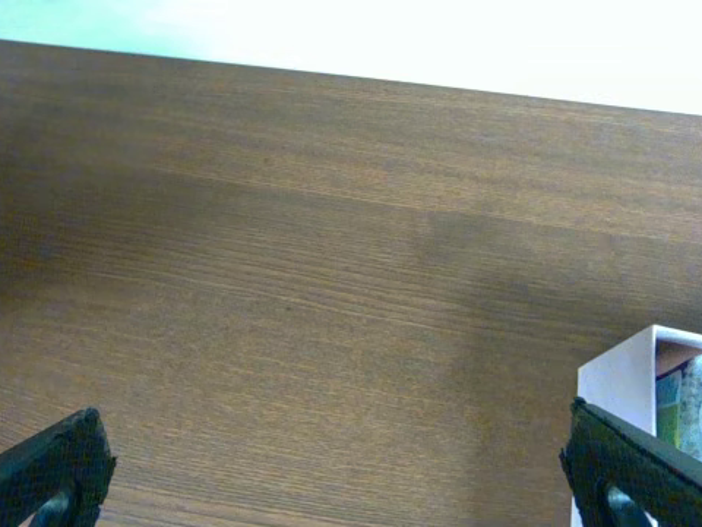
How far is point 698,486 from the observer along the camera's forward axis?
0.207ft

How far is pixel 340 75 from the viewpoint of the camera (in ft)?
1.58

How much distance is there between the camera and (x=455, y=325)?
357 mm

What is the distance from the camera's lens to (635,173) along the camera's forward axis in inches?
16.59

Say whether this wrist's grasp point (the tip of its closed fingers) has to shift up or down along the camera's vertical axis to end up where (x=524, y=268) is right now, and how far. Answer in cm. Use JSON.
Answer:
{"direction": "up", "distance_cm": 3.0}

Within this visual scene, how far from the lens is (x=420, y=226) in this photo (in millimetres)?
398

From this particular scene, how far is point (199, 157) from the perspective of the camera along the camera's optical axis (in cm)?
43.5

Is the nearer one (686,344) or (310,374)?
(686,344)

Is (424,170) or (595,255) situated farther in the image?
(424,170)

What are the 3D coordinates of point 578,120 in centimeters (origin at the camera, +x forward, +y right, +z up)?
(45.0, 21.4, 13.4)

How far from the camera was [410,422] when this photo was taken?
325 millimetres

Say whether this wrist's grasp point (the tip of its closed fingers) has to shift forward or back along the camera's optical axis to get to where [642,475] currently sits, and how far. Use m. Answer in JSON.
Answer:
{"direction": "back", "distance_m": 0.022}

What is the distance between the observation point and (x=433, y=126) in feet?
1.47

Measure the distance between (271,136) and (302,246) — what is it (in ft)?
0.41

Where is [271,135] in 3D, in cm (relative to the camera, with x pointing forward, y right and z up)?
(44.6, -7.5, 12.1)

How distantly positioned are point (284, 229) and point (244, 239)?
3.4 cm

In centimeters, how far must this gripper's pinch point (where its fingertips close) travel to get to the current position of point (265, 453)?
24.6

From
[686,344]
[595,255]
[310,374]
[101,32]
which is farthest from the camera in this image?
[101,32]

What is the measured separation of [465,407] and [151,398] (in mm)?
221

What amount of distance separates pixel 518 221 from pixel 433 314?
0.371 ft

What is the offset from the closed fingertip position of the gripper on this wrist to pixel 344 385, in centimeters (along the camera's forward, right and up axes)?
(24.1, -0.2, -5.3)

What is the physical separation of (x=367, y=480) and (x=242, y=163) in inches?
11.22

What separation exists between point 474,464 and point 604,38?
1.179ft

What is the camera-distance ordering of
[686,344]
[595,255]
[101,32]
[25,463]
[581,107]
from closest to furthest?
[25,463] → [686,344] → [595,255] → [581,107] → [101,32]

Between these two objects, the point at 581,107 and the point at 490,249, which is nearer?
the point at 490,249

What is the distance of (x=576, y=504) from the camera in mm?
93

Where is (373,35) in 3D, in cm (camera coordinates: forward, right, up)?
(43.9, 2.1, 21.0)
